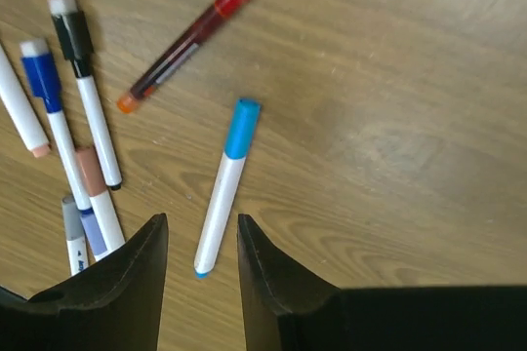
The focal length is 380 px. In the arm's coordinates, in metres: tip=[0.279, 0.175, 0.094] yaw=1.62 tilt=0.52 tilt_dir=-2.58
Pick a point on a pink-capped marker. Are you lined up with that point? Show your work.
Pink-capped marker: pixel (14, 106)
Spot straight below the gripper: (236, 163)
Offset right in the image ≈ -0.135 m
Offset up in the image ≈ 0.023 m
Image right, in the arm's axes = (cos(yaw), sin(yaw)) = (cos(1.62), sin(1.62)) = (-0.049, 0.999)
Image up, in the arm's axes = (-sin(yaw), cos(yaw)) = (-0.999, -0.049)
Move = offset right × image right + offset up × image up = -0.135 × (-0.049, 0.999) + 0.023 × (-0.999, -0.049) = (-0.016, -0.136) m
Goal = tip + move = (0.279, 0.175) + (-0.016, -0.136) = (0.263, 0.039) m
Length of the move = √((-0.016)² + (-0.136)²) = 0.137 m
Lined up (within 0.02 m)? 0.137 ≥ 0.02, so no
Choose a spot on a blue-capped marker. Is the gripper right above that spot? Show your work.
Blue-capped marker: pixel (248, 109)
Spot straight below the gripper: (236, 163)
Offset right in the image ≈ 0.005 m
Offset up in the image ≈ 0.030 m
Image right, in the arm's axes = (cos(yaw), sin(yaw)) = (cos(1.62), sin(1.62)) = (-0.049, 0.999)
Image up, in the arm's axes = (-sin(yaw), cos(yaw)) = (-0.999, -0.049)
Move = offset right × image right + offset up × image up = 0.005 × (-0.049, 0.999) + 0.030 × (-0.999, -0.049) = (-0.030, 0.004) m
Goal = tip + move = (0.279, 0.175) + (-0.030, 0.004) = (0.249, 0.179) m
Length of the move = √((-0.030)² + 0.004²) = 0.030 m
Lined up (within 0.02 m)? 0.030 ≥ 0.02, so no
